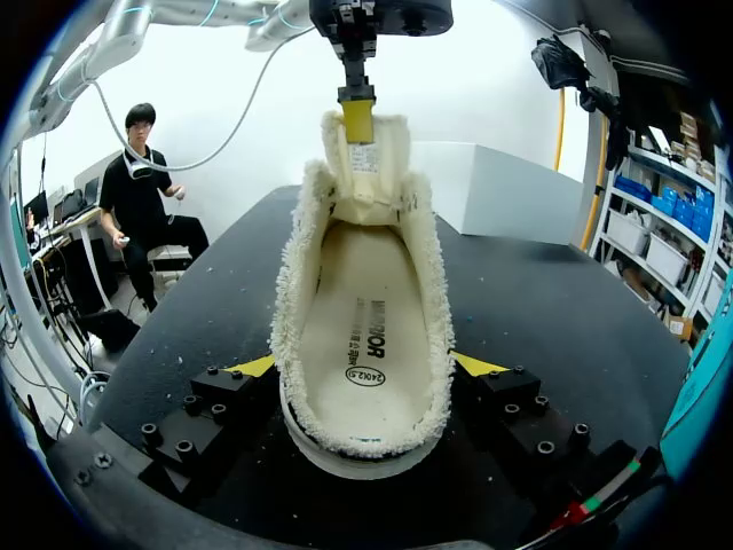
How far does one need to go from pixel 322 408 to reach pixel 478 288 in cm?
19.1

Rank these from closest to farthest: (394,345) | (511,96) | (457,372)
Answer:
(457,372) < (394,345) < (511,96)

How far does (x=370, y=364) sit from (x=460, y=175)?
334 mm

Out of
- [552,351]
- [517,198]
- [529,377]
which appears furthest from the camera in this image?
[517,198]

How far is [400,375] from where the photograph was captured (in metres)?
0.096

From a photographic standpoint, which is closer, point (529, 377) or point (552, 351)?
point (529, 377)

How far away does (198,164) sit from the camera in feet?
3.769

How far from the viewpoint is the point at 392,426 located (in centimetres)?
7.1

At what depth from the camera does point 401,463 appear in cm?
6.5

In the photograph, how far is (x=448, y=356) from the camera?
0.285 feet

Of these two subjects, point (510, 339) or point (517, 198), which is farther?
point (517, 198)

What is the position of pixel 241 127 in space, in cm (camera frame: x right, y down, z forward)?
(-77.4, -87.8, 113.1)

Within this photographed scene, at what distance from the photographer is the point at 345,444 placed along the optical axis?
2.41 inches

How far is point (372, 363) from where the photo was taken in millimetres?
102

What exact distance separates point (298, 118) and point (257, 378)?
57.98 inches

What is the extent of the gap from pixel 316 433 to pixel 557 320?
22.5 cm

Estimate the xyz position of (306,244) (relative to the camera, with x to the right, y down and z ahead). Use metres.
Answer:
(-0.027, -0.012, 0.104)

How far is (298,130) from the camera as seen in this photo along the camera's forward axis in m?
1.195

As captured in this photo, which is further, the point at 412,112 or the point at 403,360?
the point at 412,112

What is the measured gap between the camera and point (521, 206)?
0.333m

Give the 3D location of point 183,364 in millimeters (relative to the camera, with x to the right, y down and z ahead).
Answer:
(-116, 58, 111)

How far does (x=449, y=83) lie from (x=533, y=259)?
1430mm

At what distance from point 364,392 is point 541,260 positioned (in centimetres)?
33.8
